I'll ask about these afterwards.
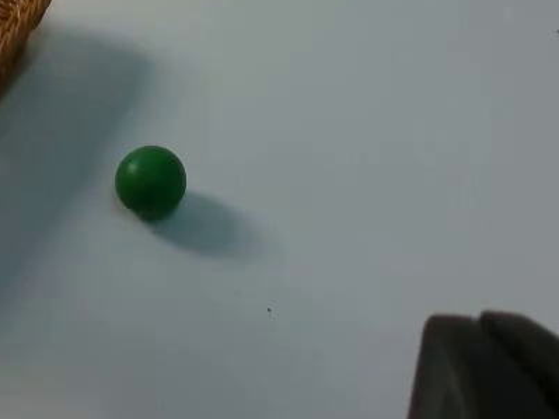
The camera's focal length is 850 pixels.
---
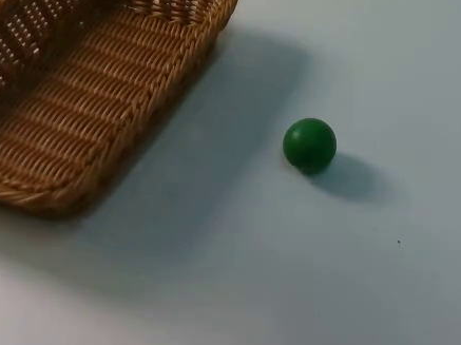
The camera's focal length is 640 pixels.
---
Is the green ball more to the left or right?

right

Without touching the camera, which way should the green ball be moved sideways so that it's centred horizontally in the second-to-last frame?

right

